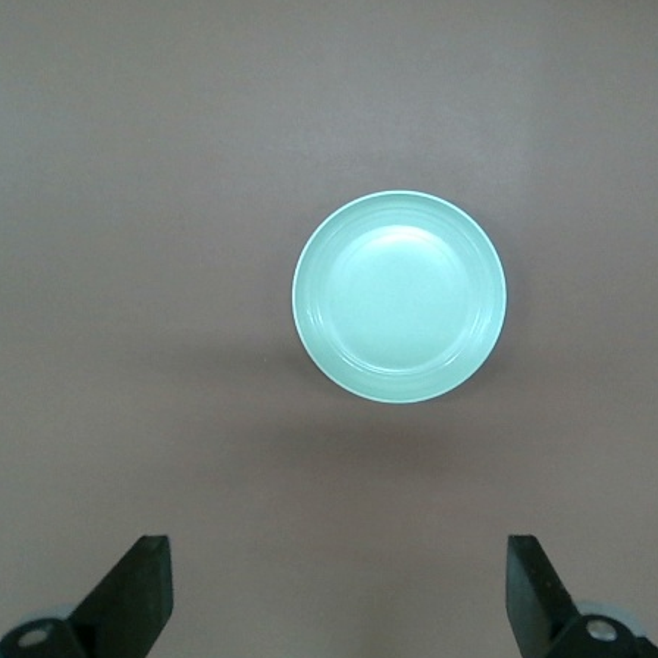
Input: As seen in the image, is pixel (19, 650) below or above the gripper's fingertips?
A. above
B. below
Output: B. below
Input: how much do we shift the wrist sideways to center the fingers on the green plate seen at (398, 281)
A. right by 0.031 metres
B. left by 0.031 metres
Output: A. right by 0.031 metres
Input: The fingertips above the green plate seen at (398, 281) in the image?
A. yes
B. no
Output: B. no
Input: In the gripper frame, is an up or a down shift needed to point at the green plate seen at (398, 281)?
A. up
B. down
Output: A. up
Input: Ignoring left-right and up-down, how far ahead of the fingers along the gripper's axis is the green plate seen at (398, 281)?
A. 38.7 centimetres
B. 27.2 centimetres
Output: A. 38.7 centimetres
